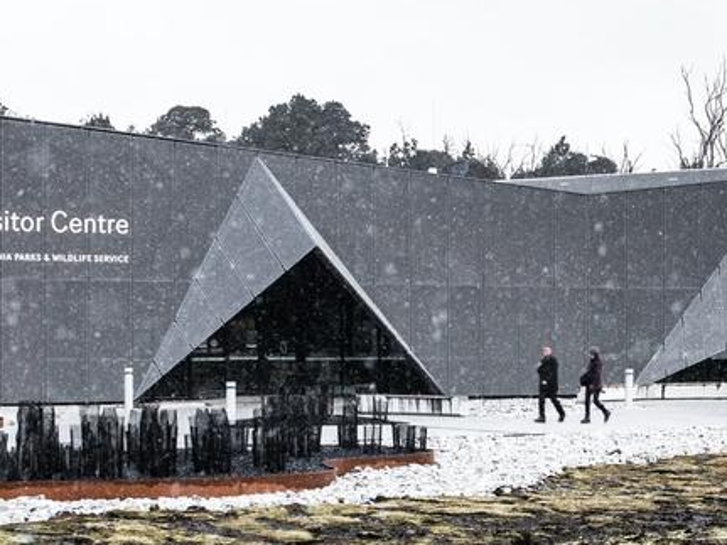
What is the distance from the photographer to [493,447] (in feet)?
59.2

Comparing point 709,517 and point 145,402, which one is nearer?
point 709,517

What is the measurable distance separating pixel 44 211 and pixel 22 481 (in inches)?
436

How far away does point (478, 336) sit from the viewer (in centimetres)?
2817

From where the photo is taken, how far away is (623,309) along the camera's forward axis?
3025 cm

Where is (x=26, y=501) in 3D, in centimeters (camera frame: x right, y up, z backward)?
(-228, -155, -1265)

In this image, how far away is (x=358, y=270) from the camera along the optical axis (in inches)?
1049

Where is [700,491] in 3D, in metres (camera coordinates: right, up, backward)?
(2.63, -1.71, -13.97)

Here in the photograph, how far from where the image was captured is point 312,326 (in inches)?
1085

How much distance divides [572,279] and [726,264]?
2628 mm

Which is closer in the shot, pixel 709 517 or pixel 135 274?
pixel 709 517

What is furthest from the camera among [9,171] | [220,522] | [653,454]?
[9,171]

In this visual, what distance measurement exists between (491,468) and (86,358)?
9709 millimetres

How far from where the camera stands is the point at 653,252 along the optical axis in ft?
98.8

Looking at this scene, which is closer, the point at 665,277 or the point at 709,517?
the point at 709,517

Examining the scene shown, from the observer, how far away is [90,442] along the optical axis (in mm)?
13604

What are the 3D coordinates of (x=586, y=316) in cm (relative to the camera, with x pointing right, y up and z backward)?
(370, -74, -2976)

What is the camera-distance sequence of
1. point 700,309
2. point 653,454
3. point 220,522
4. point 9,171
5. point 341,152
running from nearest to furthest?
point 220,522 → point 653,454 → point 9,171 → point 700,309 → point 341,152

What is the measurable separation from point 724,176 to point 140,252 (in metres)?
11.6

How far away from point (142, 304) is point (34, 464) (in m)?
11.2

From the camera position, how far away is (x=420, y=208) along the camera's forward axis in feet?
90.4

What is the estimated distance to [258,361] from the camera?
26562 millimetres

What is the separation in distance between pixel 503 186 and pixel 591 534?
1786 cm
